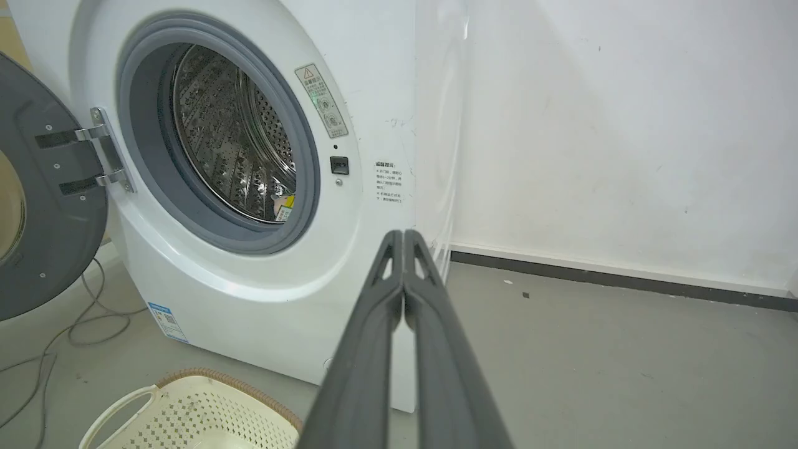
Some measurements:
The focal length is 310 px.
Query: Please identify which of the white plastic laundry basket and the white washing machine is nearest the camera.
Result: The white plastic laundry basket.
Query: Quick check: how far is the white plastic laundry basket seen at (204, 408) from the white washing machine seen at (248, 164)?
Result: 471 millimeters.
